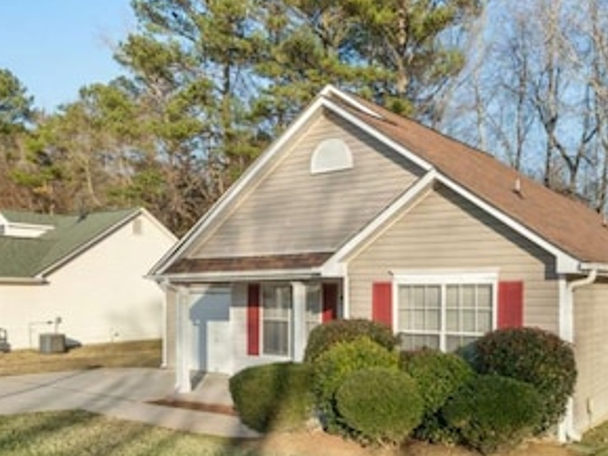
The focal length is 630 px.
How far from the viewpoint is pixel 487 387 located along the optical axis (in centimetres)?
758

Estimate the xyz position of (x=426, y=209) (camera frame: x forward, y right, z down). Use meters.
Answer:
(10.07, 1.99, -0.30)

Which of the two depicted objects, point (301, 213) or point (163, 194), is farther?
point (163, 194)

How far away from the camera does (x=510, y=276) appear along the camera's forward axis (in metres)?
9.06

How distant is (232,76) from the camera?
2785 centimetres

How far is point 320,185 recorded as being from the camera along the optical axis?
13.2m

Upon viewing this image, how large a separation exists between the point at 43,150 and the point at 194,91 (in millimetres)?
12976

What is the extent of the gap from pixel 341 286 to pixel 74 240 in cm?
1585

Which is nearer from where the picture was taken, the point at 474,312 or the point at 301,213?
the point at 474,312

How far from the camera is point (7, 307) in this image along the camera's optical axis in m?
22.4

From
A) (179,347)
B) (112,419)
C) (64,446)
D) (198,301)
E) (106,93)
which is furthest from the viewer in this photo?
(106,93)

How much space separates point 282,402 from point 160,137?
20.6 metres

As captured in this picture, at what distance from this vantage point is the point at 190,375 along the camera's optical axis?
14.1 meters

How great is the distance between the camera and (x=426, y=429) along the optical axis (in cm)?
813

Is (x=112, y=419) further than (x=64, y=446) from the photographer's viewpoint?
Yes

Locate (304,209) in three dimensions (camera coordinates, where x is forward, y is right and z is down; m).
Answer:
(13.34, 0.05, -0.38)

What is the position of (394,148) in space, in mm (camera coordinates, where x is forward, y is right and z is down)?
(11693, 1707, -1464)

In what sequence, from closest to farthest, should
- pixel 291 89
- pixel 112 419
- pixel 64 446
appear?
pixel 64 446 < pixel 112 419 < pixel 291 89

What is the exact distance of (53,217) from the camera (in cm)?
2746

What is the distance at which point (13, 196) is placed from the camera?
40.3 meters

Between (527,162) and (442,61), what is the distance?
7.12 m

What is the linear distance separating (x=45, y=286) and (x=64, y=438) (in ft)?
49.8

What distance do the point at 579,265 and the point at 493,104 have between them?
21431 millimetres
